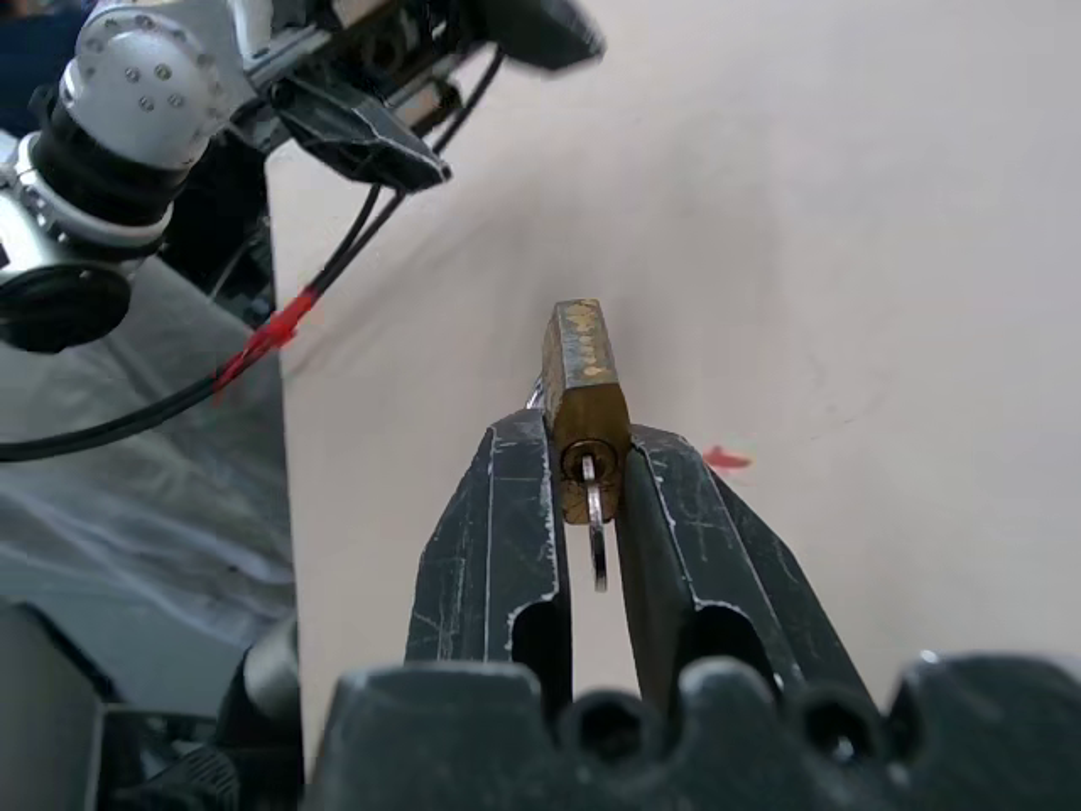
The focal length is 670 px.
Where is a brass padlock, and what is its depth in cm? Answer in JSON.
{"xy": [586, 394], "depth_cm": 8.7}
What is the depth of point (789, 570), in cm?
6.6
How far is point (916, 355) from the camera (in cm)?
20.5
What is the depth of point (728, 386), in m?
0.228
